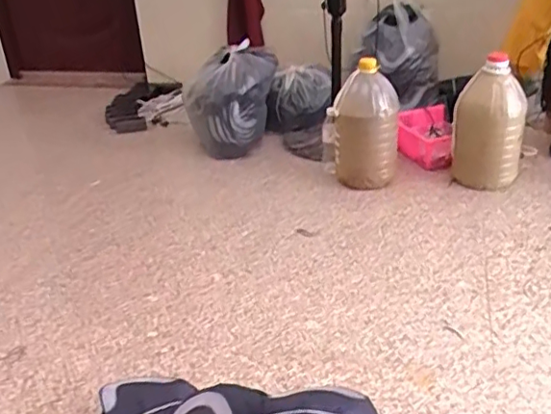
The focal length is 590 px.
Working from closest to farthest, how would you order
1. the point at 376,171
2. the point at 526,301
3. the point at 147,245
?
the point at 526,301
the point at 147,245
the point at 376,171

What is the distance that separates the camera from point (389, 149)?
67.33 inches

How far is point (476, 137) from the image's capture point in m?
1.67

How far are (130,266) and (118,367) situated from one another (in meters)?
0.35

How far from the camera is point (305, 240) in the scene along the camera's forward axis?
1.56 meters

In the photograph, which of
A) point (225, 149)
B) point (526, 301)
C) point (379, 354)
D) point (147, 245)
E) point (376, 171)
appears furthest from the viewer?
point (225, 149)

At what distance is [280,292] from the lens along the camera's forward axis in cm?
137.2

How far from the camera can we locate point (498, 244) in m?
1.51

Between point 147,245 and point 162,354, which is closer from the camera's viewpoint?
point 162,354

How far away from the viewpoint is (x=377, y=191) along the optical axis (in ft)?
5.66

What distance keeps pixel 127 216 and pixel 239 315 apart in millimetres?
480

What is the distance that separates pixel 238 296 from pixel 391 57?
3.702 ft

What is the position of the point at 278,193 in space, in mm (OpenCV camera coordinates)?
(9, -42, 1773)

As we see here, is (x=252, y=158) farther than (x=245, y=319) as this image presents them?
Yes

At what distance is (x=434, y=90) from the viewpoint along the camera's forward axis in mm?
2192

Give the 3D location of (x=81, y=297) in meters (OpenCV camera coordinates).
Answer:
(-0.457, 0.214, 1.386)

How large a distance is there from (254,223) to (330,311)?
378mm

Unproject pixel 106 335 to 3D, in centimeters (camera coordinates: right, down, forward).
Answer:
(-36.6, 27.8, 127.5)

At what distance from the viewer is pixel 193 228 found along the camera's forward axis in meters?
1.54

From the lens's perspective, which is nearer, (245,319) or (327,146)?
(245,319)

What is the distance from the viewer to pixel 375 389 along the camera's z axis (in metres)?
1.12

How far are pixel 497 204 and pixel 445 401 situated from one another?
29.95 inches

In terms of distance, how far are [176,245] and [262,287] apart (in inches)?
10.22
